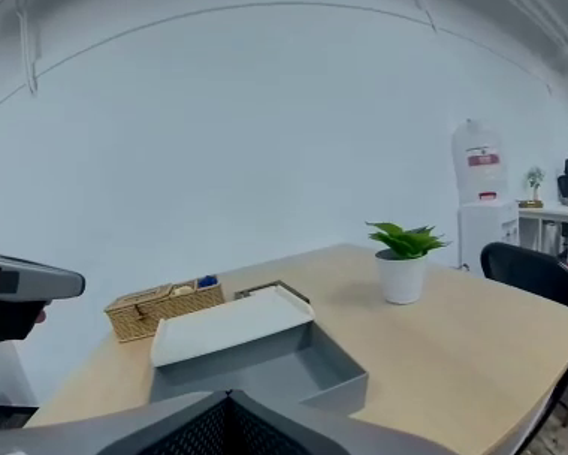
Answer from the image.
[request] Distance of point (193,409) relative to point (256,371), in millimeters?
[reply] About 254 millimeters.
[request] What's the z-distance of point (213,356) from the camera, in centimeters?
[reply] Roughly 25.4 centimeters.
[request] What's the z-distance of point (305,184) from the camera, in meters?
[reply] Estimated at 1.129 meters.
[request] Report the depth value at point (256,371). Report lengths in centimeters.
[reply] Close to 27.9 centimeters.
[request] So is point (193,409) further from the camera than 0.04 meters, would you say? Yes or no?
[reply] yes
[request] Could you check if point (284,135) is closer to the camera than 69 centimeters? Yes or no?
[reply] no
